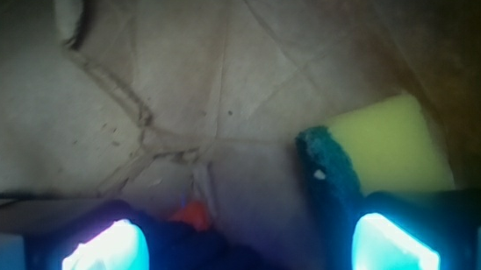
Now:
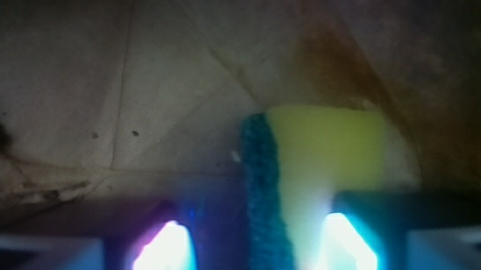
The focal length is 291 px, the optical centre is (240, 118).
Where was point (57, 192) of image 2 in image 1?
[182, 153]
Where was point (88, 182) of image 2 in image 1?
[201, 147]
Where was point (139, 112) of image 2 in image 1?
[234, 97]
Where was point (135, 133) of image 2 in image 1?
[231, 113]
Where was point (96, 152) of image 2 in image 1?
[206, 125]
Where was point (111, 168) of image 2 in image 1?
[216, 137]
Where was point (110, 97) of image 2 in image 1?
[215, 86]
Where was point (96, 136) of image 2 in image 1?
[205, 114]
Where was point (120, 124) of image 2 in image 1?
[222, 105]
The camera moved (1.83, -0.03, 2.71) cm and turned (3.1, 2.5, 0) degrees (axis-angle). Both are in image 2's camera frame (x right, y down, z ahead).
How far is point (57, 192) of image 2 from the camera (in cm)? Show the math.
Match in image 1: (182, 153)
Lens distortion: too large to triangulate
Depth by eye ≈ 6.3 cm
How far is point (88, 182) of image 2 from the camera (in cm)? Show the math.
Match in image 1: (201, 147)
Lens distortion: small
With the camera's turn undone = (201, 147) rotated by (-3.1, -2.5, 0) degrees = (188, 163)
Shift in x = 188 - 88 = 100 px
Pixels from centre = 188 - 240 = -52 px
Depth = (focal length · move right - pixels from centre · move ahead) / shift = (291 · 1.83 - (-52) · 2.71) / 100 = (532.53 - (-140.92)) / 100 = 673.45 / 100 = 6.7 cm
